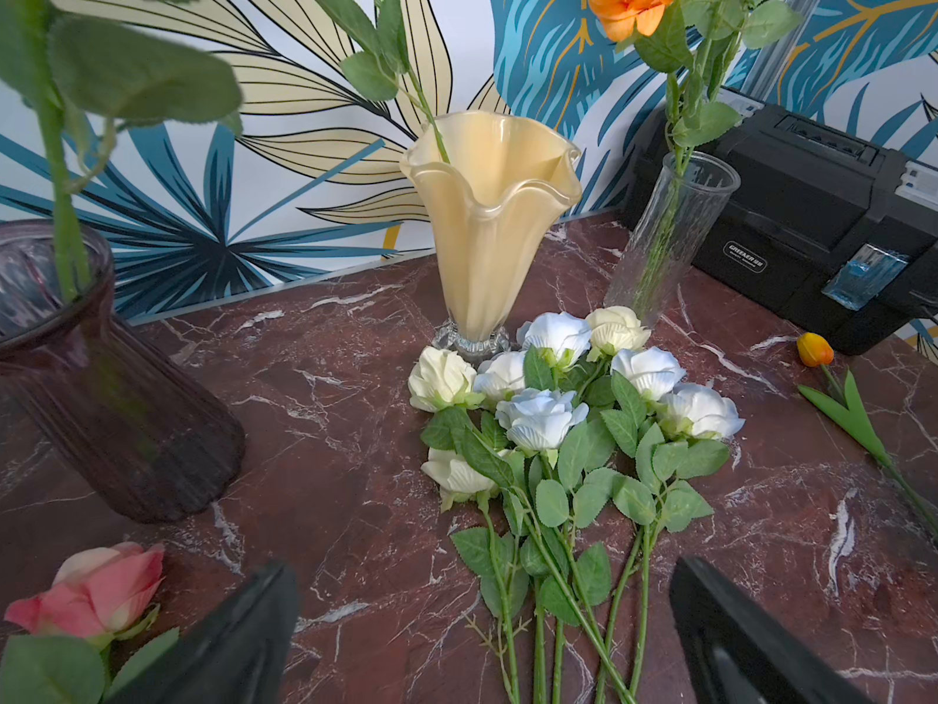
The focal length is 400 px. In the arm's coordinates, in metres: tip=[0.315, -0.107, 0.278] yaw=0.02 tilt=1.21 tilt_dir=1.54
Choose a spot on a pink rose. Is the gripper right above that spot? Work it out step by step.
Pink rose: at (95, 599)
Where the gripper would land: (437, 679)
Gap right in the picture ≈ -0.229 m
Gap up in the picture ≈ 0.033 m
Picture right, in the arm's axes = (cos(yaw), sin(yaw)) = (cos(0.02), sin(0.02)) = (1.000, 0.020)
Picture up, in the arm's axes = (-sin(yaw), cos(yaw)) = (-0.020, 1.000)
Move = gap right × picture right + gap up × picture up = -0.229 × (1.000, 0.020) + 0.033 × (-0.020, 1.000) = (-0.230, 0.028) m
Goal = tip + move = (0.315, -0.107) + (-0.230, 0.028) = (0.085, -0.079) m
Length of the move = √((-0.230)² + 0.028²) = 0.232 m
Lined up (within 0.02 m)? 0.232 ≥ 0.02, so no
